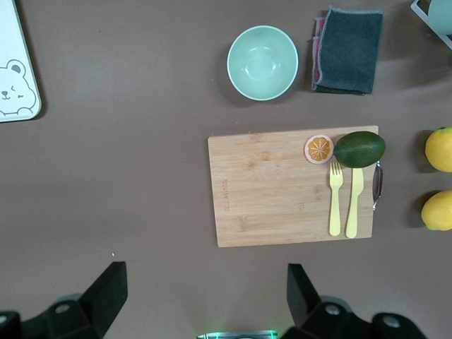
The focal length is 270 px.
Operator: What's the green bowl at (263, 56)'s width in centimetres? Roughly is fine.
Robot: ~12 centimetres
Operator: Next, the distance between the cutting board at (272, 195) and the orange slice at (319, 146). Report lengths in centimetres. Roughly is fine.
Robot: ~13 centimetres
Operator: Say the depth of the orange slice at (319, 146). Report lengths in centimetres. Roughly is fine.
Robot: ~53 centimetres
